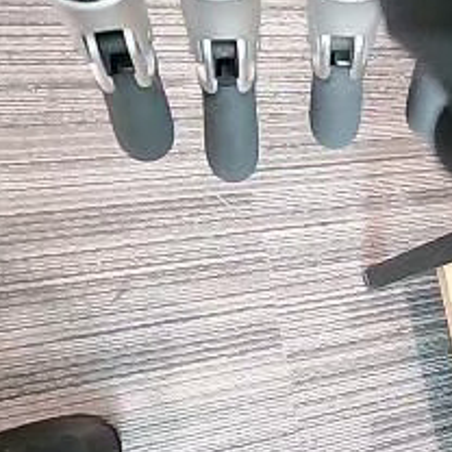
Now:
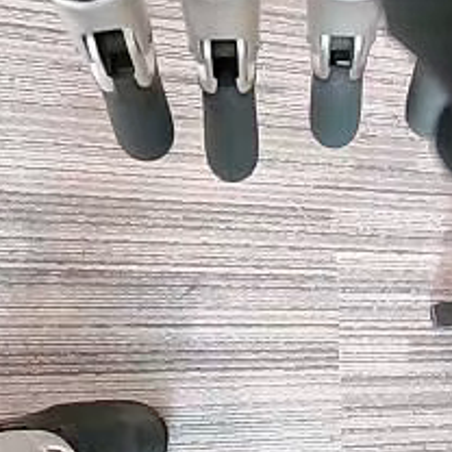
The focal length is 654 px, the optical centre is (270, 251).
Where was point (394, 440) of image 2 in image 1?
[347, 405]
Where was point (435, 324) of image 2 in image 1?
[369, 288]
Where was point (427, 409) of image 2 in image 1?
[374, 370]
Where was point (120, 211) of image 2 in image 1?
[34, 227]
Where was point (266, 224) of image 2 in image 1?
[187, 217]
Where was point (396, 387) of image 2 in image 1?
[341, 354]
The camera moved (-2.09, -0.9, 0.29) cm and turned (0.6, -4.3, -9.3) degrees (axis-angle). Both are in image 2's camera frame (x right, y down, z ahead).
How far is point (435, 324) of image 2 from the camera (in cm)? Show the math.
Match in image 1: (369, 288)
Lens distortion: small
With the camera's turn undone = (369, 288) rotated by (-0.6, 4.3, 9.3) degrees = (412, 315)
Parallax in x = 412 - 435 = -23 px
Pixels from centre = 412 - 270 = 142 px
Depth = (focal length * move right - pixels from centre * move ahead) / parallax = (654 * (-2.09) - 142 * 0.29) / (-23) = (-1366.86 - 41.18) / (-23) = -1408.04 / (-23) = 61.2 cm
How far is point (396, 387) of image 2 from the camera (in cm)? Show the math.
Match in image 1: (341, 354)
Lens distortion: small
With the camera's turn undone = (341, 354) rotated by (-0.6, 4.3, 9.3) degrees = (373, 376)
Parallax in x = 373 - 396 = -23 px
Pixels from centre = 373 - 270 = 103 px
Depth = (focal length * move right - pixels from centre * move ahead) / parallax = (654 * (-2.09) - 103 * 0.29) / (-23) = (-1366.86 - 29.87) / (-23) = -1396.73 / (-23) = 60.7 cm
